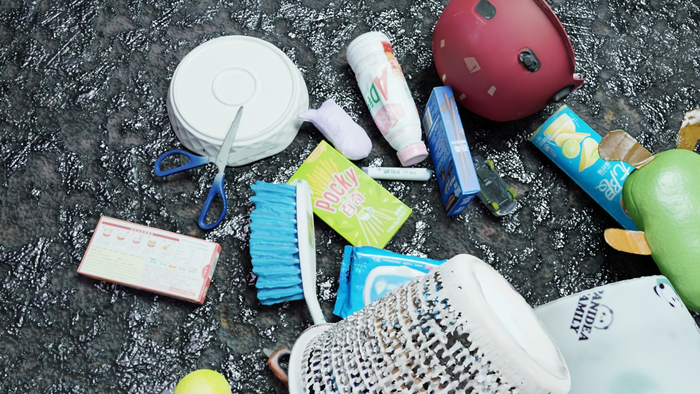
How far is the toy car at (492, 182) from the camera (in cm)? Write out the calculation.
Edges: (472, 157), (514, 209)
Physical span across the line of sight ≈ 9.2 cm
Span in pixels = √((514 - 472)² + (209 - 157)²) = 67 px
Focal length ≈ 500 px
Depth = focal length × physical span / span in pixels = 500 × 9.2 / 67 = 68.7 cm
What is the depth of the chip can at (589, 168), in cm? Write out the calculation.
Edges: (533, 132), (637, 229)
Physical span across the line of sight ≈ 19.8 cm
Span in pixels = √((637 - 533)² + (229 - 132)²) = 142 px
Depth = focal length × physical span / span in pixels = 500 × 19.8 / 142 = 69.7 cm
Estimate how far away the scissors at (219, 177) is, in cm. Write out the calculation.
Edges: (159, 176), (243, 107)
Physical span across the line of sight ≈ 14.4 cm
Span in pixels = √((243 - 159)² + (176 - 107)²) = 109 px
Depth = focal length × physical span / span in pixels = 500 × 14.4 / 109 = 66.1 cm
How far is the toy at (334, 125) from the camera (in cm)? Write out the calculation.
Edges: (308, 109), (367, 156)
Physical span across the line of sight ≈ 10.7 cm
Span in pixels = √((367 - 308)² + (156 - 109)²) = 75 px
Depth = focal length × physical span / span in pixels = 500 × 10.7 / 75 = 71.3 cm
